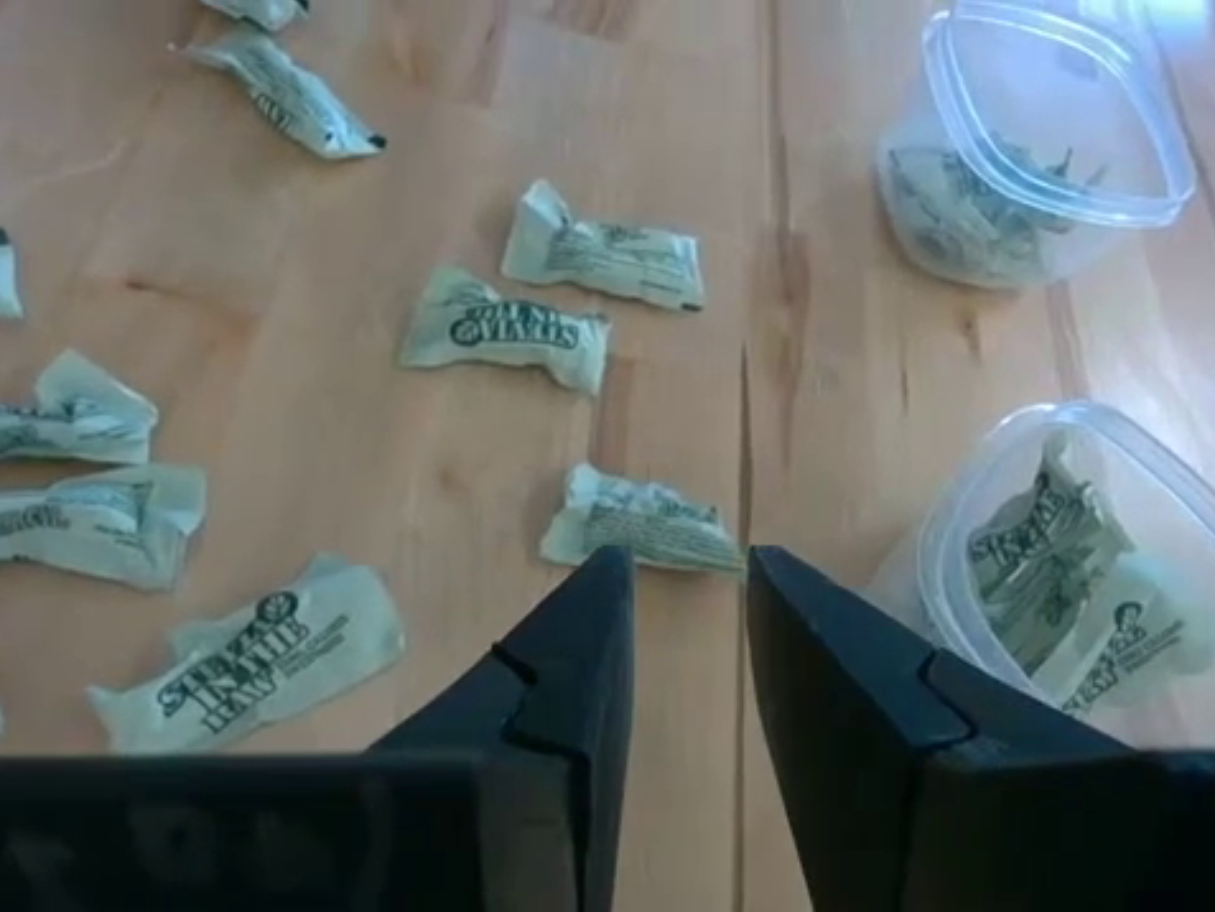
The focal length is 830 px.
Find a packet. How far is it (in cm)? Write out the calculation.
Pixel: (625, 261)
Edge pixels: (514, 228), (699, 262)
Apparent size = sqrt((699 - 514)^2 + (262 - 228)^2) = 188 px
True size: about 5.5 cm
Distance = focal length * true size / apparent size = 830 * 5.5 / 188 = 24.3 cm
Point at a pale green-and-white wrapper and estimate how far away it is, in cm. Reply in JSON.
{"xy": [87, 419], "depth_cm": 17.4}
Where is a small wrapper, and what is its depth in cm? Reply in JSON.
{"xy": [105, 526], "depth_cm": 16.8}
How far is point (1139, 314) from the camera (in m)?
0.314
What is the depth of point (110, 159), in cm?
21.5
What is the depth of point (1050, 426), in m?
0.199
